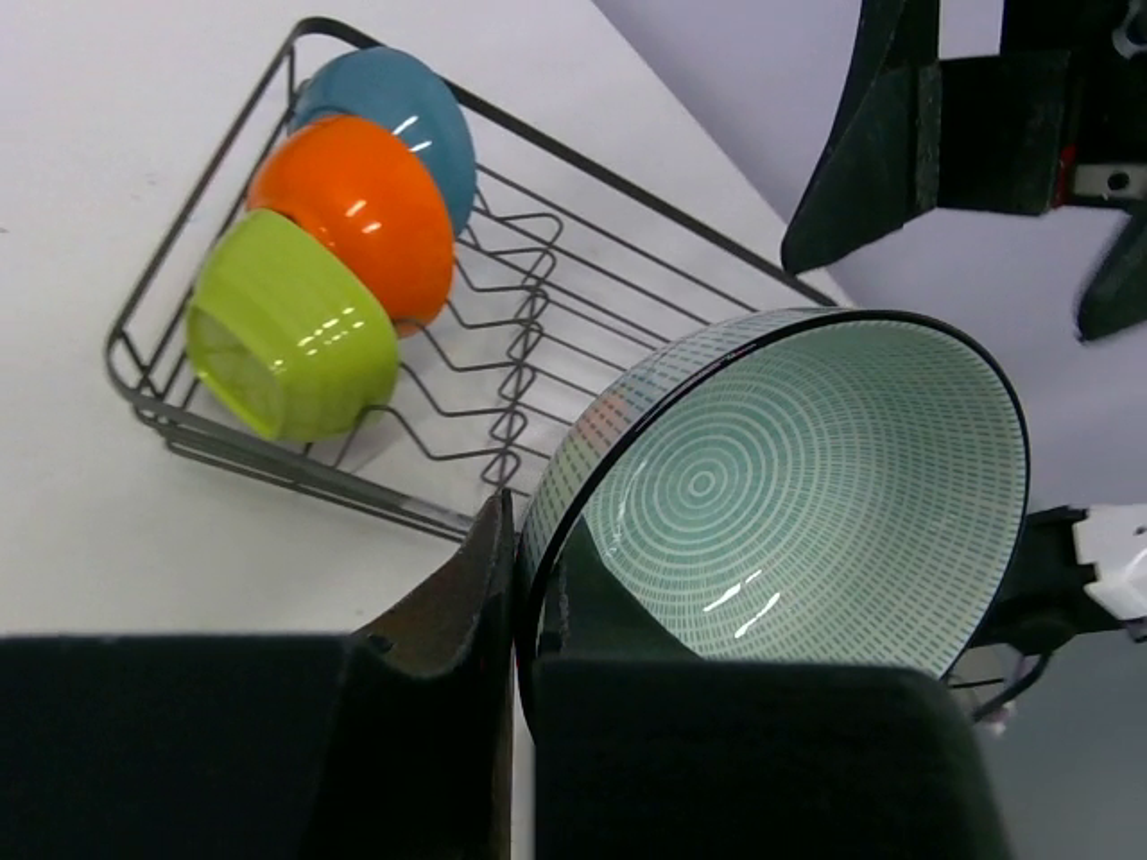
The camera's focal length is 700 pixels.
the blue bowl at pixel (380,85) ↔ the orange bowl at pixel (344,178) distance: 0.068 metres
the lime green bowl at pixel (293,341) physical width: 0.088 metres
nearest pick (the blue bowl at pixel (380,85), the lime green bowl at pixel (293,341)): the lime green bowl
